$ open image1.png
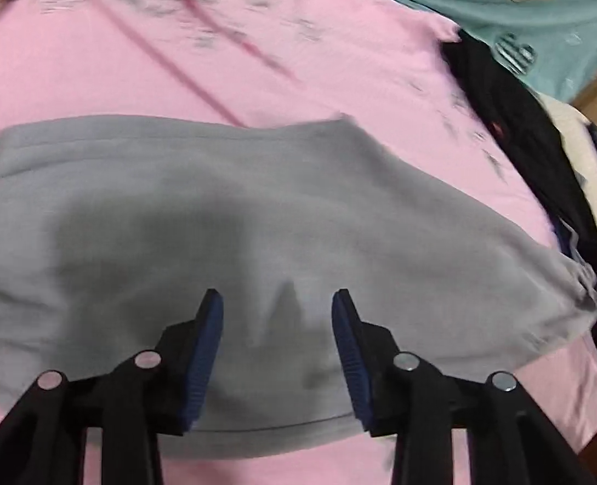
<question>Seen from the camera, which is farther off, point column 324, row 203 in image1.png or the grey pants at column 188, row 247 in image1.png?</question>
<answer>Point column 324, row 203 in image1.png</answer>
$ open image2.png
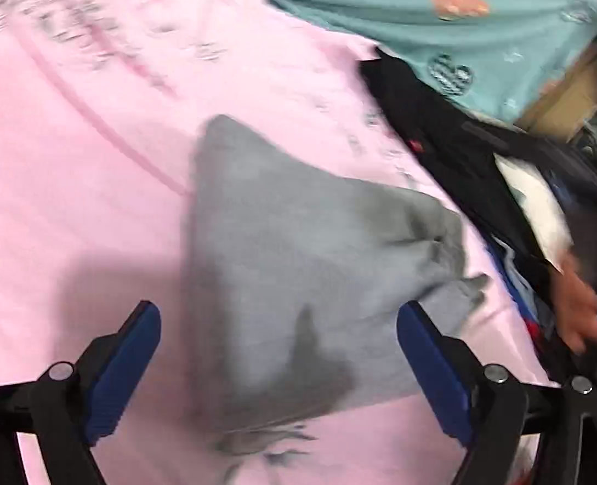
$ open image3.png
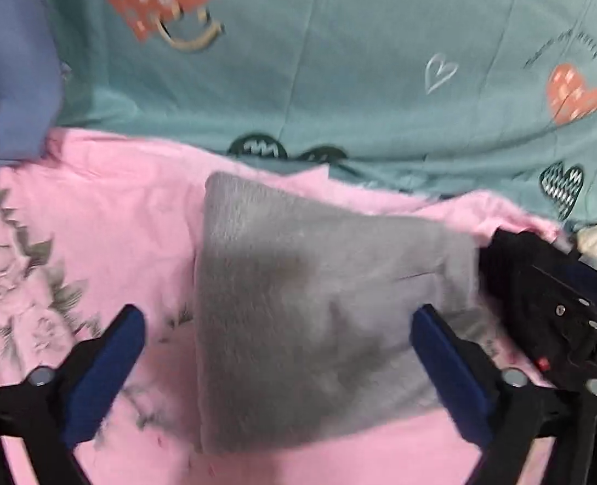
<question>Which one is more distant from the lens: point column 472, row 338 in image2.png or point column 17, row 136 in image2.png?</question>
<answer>Point column 472, row 338 in image2.png</answer>
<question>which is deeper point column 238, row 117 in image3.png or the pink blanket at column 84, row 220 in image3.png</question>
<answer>Point column 238, row 117 in image3.png</answer>
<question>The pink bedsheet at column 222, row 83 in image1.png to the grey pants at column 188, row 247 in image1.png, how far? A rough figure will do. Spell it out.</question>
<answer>Seventeen centimetres</answer>
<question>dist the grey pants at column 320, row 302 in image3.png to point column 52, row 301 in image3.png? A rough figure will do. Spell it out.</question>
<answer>Twenty-three centimetres</answer>
